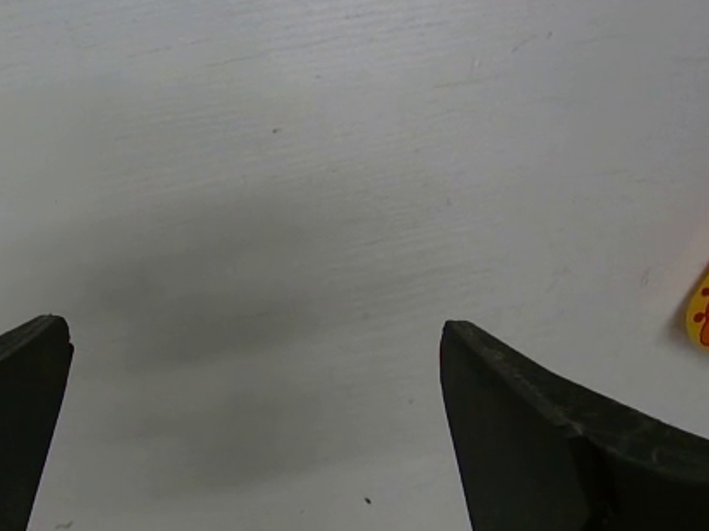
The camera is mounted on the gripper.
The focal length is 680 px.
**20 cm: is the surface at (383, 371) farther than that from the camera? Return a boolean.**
True

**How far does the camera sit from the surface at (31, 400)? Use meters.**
Roughly 0.124 m.

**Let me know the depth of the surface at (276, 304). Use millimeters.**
Roughly 281 mm.

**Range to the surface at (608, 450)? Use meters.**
Roughly 0.080 m.

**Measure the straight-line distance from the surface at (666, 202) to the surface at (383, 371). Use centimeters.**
Roughly 13.9 cm.

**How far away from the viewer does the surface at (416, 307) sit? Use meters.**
Roughly 0.293 m.

